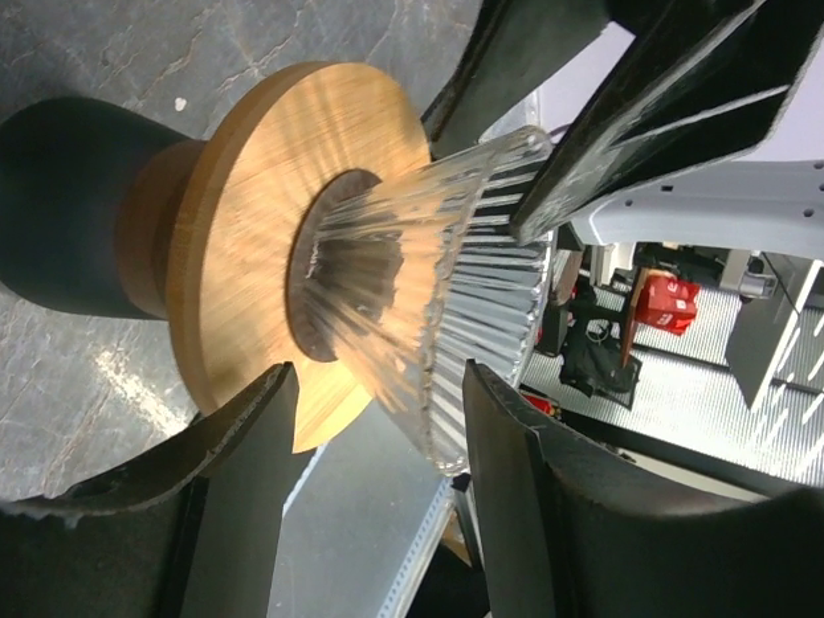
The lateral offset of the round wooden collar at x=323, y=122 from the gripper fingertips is 0.6 in left.
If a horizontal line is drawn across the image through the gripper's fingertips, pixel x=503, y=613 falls below it.
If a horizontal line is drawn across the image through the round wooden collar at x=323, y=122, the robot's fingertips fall below it.
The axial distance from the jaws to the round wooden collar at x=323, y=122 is 2.1 in.
